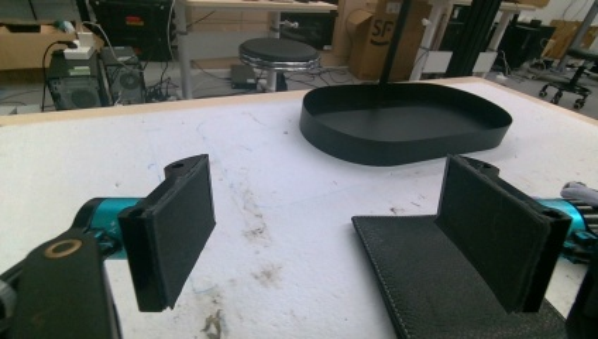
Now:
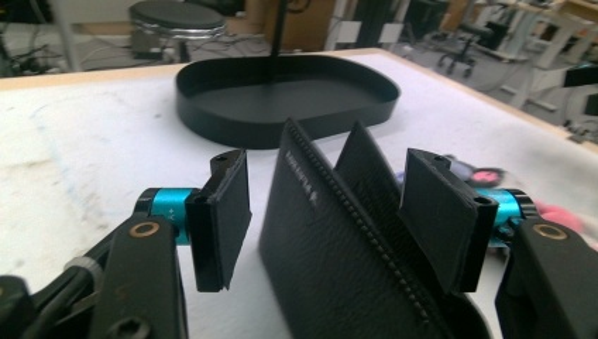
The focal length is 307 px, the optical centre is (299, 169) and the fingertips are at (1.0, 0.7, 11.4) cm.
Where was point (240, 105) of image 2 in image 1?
[353, 126]
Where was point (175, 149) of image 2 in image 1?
[304, 159]
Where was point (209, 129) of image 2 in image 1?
[331, 145]
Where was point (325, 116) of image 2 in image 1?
[432, 139]
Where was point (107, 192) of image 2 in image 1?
[258, 190]
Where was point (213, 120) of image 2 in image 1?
[337, 137]
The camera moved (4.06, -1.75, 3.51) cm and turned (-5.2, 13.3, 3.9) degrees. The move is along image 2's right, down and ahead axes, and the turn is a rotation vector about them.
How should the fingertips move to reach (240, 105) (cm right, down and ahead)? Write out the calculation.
Same point in image 1: (353, 126)
Lens distortion: small
Corrected for the turn = (353, 126) rotated by (5.2, -13.3, -3.9) degrees = (277, 97)
Disparity in x = 277 - 240 = 37 px
Pixels from centre = 277 - 299 = -22 px
Depth = (focal length * move right - pixels from centre * move ahead) / disparity = (307 * 4.06 - (-22) * 3.51) / 37 = (1246.42 - (-77.22)) / 37 = 1323.64 / 37 = 35.8 cm
Right of the camera = (x - centre x) * depth / focal length = (240 - 299) * 35.8 / 307 = -6.9 cm
Down from the camera = (y - centre y) * depth / focal length = (105 - 169) * 35.8 / 307 = -7.5 cm
Offset = (right, down, depth) - fingertips = (-6.9, -7.5, 35.8) - (1.0, 0.7, 11.4) = (-7.9, -8.2, 24.4) cm
Between the fingers? no
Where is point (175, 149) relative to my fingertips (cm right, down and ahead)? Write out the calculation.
Same point in image 1: (304, 159)
Lens distortion: small
Corrected for the turn = (304, 159) rotated by (5.2, -13.3, -3.9) degrees = (230, 132)
Disparity in x = 230 - 175 = 55 px
Pixels from centre = 230 - 299 = -69 px
Depth = (focal length * move right - pixels from centre * move ahead) / disparity = (307 * 4.06 - (-69) * 3.51) / 55 = (1246.42 - (-242.19)) / 55 = 1488.61 / 55 = 27.1 cm
Right of the camera = (x - centre x) * depth / focal length = (175 - 299) * 27.1 / 307 = -10.9 cm
Down from the camera = (y - centre y) * depth / focal length = (149 - 169) * 27.1 / 307 = -1.8 cm
Offset = (right, down, depth) - fingertips = (-10.9, -1.8, 27.1) - (1.0, 0.7, 11.4) = (-11.9, -2.5, 15.7) cm
Between the fingers? no
